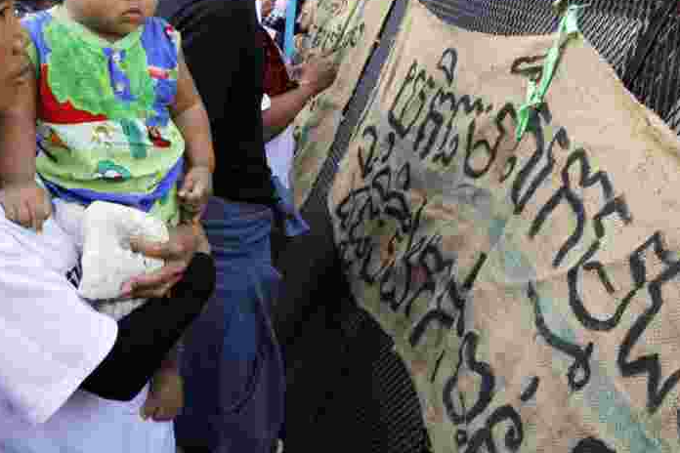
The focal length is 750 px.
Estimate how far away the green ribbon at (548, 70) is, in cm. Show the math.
Edge pixels: (579, 4), (516, 138)
Physical size ≈ 32.9 cm
Size in the image = √((579 - 516)² + (138 - 4)²) = 148 px
Distance = focal length × physical size / size in the image = 750 × 32.9 / 148 = 166.7 cm
